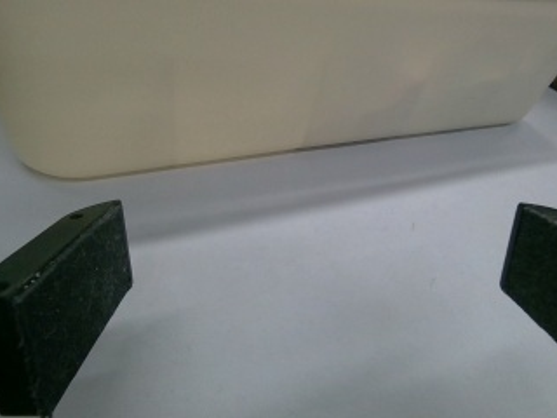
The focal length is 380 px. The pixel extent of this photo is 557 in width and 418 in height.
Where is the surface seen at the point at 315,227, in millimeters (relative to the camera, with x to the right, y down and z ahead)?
(14, 7, 138)

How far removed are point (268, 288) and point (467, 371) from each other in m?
0.061

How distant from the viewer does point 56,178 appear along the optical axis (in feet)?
0.445

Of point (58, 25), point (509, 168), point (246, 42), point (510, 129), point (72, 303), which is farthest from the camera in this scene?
point (510, 129)

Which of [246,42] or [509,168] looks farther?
[509,168]

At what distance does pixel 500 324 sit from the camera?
0.119 meters

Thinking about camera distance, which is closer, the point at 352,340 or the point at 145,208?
the point at 352,340

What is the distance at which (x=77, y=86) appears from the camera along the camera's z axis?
0.367ft

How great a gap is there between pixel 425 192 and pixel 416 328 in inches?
2.79

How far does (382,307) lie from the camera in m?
0.117

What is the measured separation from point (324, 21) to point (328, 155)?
60 mm

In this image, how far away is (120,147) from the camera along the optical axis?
13.3 cm

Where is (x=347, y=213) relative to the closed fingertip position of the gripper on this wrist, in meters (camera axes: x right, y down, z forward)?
(0.017, -0.005, 0.034)

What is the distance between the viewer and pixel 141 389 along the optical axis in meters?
0.088

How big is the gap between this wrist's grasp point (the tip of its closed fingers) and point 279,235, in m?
0.022

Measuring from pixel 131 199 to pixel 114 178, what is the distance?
0.014 metres

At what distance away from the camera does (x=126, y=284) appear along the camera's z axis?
99 mm

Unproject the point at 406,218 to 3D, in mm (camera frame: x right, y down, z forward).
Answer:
(51, 4, 150)

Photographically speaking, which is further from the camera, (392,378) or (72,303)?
(392,378)

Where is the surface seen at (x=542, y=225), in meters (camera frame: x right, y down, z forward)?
(0.053, 0.003, 0.076)

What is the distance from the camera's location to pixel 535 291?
7.7cm

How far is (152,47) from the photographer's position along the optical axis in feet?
0.368

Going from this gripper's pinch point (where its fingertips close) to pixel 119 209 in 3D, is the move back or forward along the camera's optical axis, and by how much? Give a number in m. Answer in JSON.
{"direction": "back", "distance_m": 0.030}

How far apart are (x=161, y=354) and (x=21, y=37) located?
0.299 feet

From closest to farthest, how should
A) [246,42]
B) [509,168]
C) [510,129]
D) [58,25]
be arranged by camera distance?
[58,25] < [246,42] < [509,168] < [510,129]

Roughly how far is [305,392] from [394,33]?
12.9 cm

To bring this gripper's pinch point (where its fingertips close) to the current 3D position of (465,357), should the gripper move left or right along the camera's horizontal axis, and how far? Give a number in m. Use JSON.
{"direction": "right", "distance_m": 0.044}
